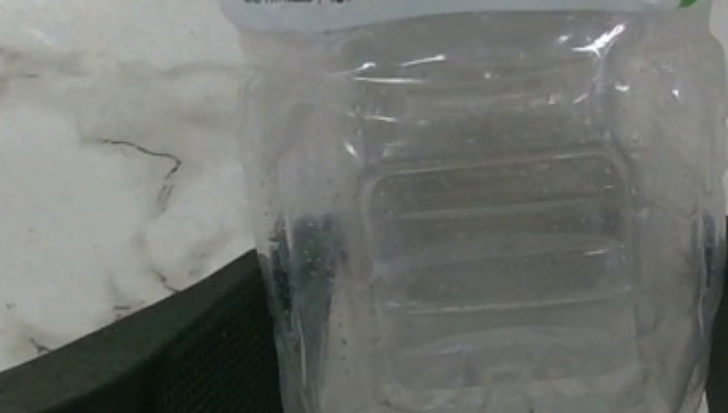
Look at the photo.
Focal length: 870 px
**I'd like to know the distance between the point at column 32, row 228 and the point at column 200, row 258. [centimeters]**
3.1 centimeters.

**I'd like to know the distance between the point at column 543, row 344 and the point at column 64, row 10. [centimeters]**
10.5 centimeters.

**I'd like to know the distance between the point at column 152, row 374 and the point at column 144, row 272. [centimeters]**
9.2 centimeters.

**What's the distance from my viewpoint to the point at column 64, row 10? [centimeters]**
16.4 centimeters.

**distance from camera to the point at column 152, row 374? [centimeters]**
8.9 centimeters.

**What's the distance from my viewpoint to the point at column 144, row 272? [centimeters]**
17.9 centimeters.

